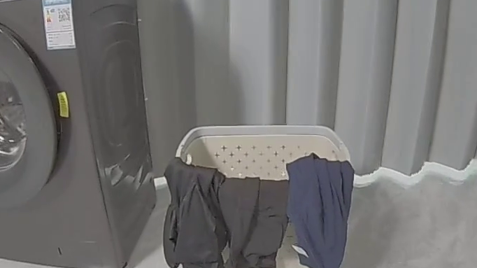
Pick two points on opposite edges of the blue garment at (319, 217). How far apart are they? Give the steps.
Physical span ≈ 12.0 cm
Edges: (288, 214), (347, 221)
Span in the image = √((347 - 288)² + (221 - 214)²) = 59 px
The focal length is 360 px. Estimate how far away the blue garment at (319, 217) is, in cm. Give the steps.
Depth = focal length · physical span / span in the image = 360 · 12.0 / 59 = 73.2 cm
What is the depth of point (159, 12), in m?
1.218
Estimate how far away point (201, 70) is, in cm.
124.1
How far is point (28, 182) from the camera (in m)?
0.766
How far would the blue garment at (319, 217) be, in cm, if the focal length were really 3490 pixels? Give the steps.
Depth = focal length · physical span / span in the image = 3490 · 12.0 / 59 = 709.8 cm
